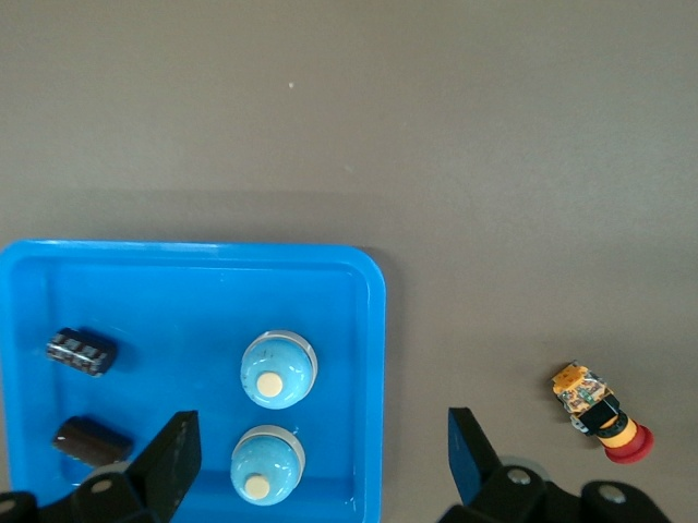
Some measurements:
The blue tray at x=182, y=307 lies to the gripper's left.
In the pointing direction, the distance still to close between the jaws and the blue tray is 210 mm.
